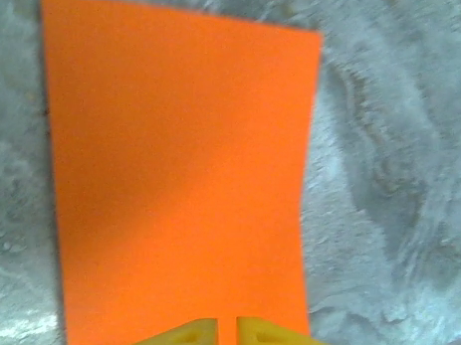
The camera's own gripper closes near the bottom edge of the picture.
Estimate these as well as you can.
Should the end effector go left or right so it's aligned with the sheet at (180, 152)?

left

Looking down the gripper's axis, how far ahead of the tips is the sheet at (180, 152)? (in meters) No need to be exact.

0.04m

